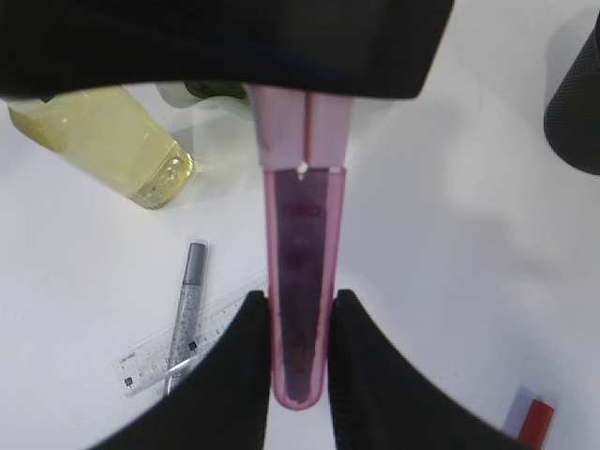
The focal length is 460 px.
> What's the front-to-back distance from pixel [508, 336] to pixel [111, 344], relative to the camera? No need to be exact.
Pixel [111, 344] sits 0.05 meters further back.
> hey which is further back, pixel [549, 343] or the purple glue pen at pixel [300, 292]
It would be pixel [549, 343].
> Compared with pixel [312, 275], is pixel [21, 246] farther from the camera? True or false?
True.
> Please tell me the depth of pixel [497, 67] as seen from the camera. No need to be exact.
0.37 meters from the camera.
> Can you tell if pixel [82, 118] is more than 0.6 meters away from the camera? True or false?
False.
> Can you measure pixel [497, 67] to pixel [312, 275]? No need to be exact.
My estimate is 0.33 meters.
